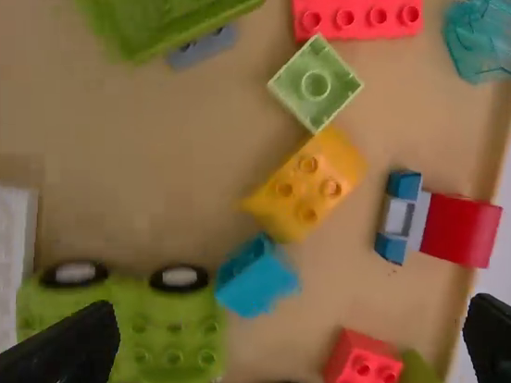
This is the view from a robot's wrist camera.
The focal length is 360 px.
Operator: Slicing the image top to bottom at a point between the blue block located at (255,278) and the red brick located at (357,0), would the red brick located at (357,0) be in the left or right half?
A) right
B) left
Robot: A) right
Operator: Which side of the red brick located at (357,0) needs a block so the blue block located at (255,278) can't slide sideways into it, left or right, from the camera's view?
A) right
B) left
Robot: B) left
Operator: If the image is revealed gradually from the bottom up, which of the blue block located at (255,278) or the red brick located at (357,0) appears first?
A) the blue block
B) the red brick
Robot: A) the blue block
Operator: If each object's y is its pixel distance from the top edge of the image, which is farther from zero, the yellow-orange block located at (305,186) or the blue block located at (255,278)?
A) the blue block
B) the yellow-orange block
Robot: A) the blue block
